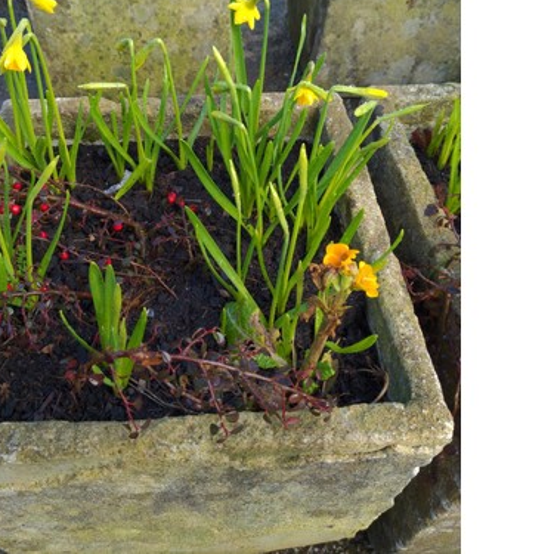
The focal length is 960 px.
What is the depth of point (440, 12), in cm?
140.8
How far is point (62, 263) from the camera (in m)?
1.03
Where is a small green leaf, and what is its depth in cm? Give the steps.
Location: (353, 347)
Endpoints: (327, 347), (375, 342)
Size in the image = sqrt((375 - 327)**2 + (347 - 342)**2) = 48 px
Physical size ~ 4.7 cm
Depth = focal length * physical size / size in the image = 960 * 4.7 / 48 = 94.0 cm
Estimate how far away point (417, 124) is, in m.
1.15
